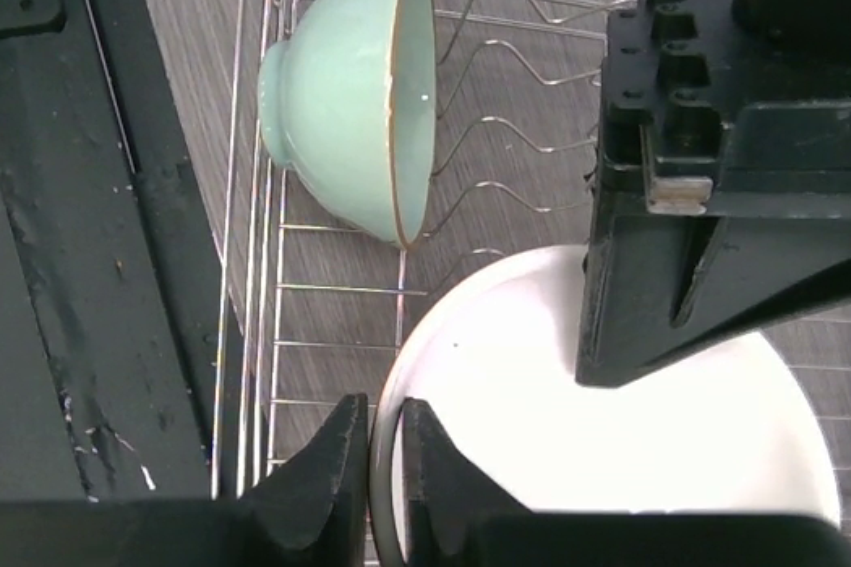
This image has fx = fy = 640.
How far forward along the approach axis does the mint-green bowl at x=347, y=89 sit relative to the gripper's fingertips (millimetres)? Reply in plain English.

Measured along the approach axis, the fingertips are short of the mint-green bowl by 123 millimetres.

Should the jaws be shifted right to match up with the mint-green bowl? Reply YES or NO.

NO.

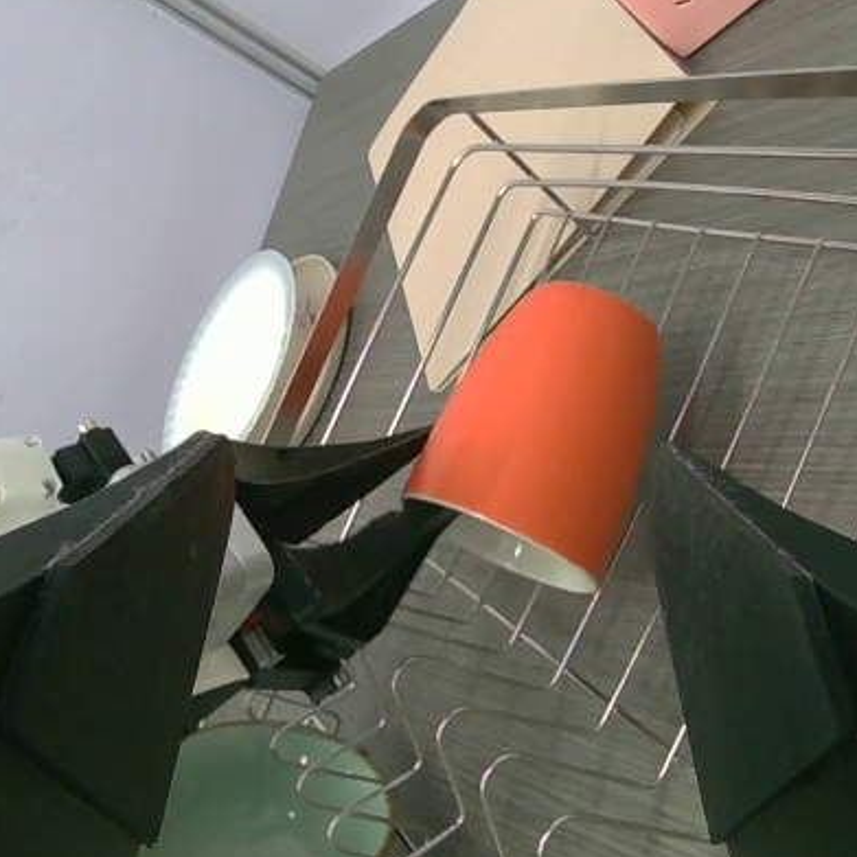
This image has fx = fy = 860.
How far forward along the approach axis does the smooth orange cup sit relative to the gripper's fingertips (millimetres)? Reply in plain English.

Measured along the approach axis, the fingertips are short of the smooth orange cup by 87 millimetres.

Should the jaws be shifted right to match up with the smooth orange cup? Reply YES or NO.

YES.

